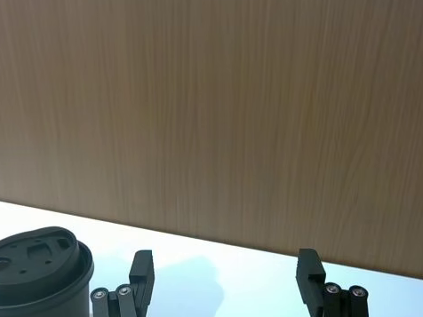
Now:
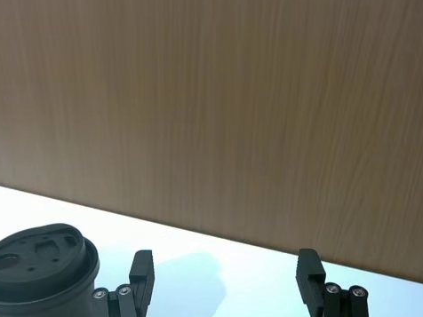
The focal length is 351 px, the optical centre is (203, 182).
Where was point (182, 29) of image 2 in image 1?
[172, 33]
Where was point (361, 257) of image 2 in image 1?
[358, 256]
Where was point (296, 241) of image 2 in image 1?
[292, 242]
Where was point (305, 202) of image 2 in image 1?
[300, 202]
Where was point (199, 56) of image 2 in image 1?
[190, 59]
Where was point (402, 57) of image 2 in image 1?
[389, 53]
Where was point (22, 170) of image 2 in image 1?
[13, 181]
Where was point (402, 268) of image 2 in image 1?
[400, 265]
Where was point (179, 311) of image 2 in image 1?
[177, 315]
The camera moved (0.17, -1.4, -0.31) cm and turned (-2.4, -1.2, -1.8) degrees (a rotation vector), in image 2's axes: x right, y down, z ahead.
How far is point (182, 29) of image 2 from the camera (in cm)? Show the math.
Same point in image 1: (172, 33)
Lens distortion: small
Without the rotation = (172, 33) rotated by (2.4, 1.2, 1.8) degrees = (184, 15)
Disparity in y = 15 - 29 = -14 px
Pixels from centre = 15 - 182 = -167 px
Depth = (focal length * move down - pixels from centre * move ahead) / disparity = (351 * (-1.4) - (-167) * (-0.31)) / (-14) = (-491.4 - 51.77) / (-14) = -543.17 / (-14) = 38.8 cm
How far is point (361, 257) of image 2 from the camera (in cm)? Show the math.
Same point in image 1: (358, 256)
Lens distortion: small
Without the rotation = (358, 256) rotated by (2.4, 1.2, 1.8) degrees = (363, 246)
Disparity in y = 246 - 257 = -11 px
Pixels from centre = 246 - 182 = 64 px
Depth = (focal length * move down - pixels from centre * move ahead) / disparity = (351 * (-1.4) - 64 * (-0.31)) / (-11) = (-491.4 - (-19.84)) / (-11) = -471.56 / (-11) = 42.9 cm
